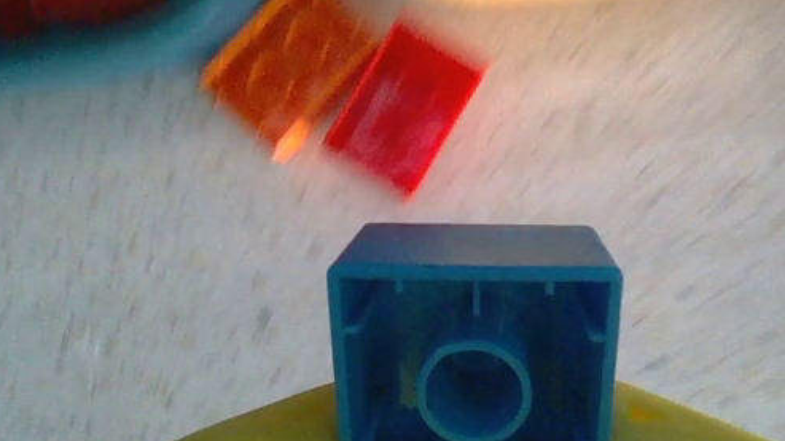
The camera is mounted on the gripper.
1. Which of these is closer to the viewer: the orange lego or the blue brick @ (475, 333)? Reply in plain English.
It's the blue brick.
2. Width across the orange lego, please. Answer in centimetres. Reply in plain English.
4.6 centimeters or so.
